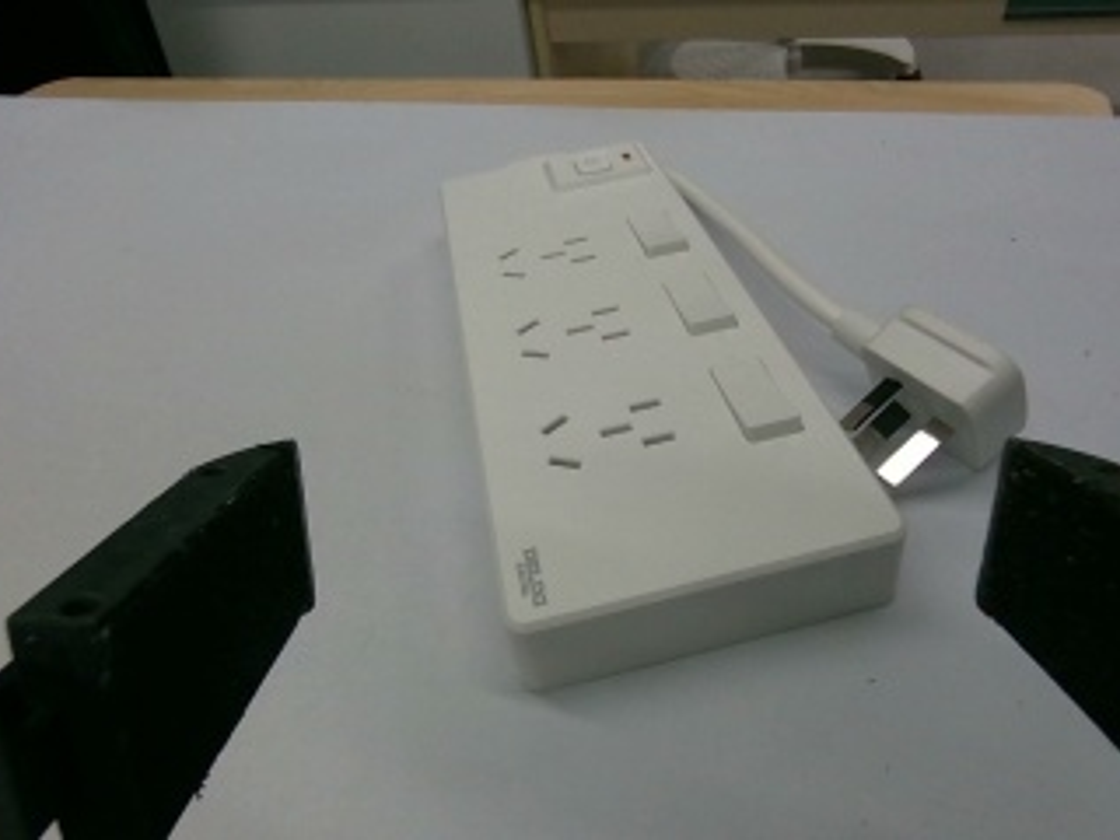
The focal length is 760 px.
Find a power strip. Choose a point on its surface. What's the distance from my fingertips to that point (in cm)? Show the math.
Where the fingertips would meet: pixel (636, 463), depth ~ 11.2 cm
Power strip: pixel (642, 383), depth ~ 19.9 cm
Forward = object depth - fingertip depth = 19.9 - 11.2 = 8.7 cm
Right of the fingertips ~ 0.8 cm
Down from the fingertips ~ -1.6 cm
Distance = sqrt(forward**2 + right**2 + down**2) = sqrt(8.7**2 + 0.8**2 + (-1.6)**2) = 8.9 cm
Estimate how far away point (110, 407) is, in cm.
26.3
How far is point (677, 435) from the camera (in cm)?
18.4
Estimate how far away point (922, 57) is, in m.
1.803
